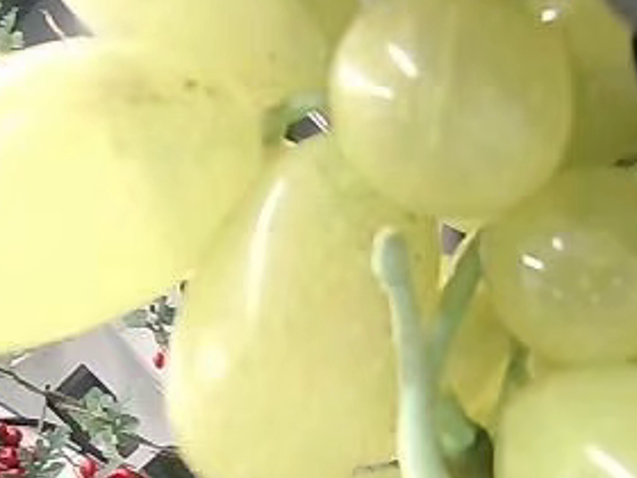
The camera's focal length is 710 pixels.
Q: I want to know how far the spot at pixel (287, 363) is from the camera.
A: 8.1 cm
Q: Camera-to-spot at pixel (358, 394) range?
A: 8.1 cm
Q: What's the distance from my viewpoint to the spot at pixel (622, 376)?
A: 7.4 cm
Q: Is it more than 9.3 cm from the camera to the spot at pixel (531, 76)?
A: No
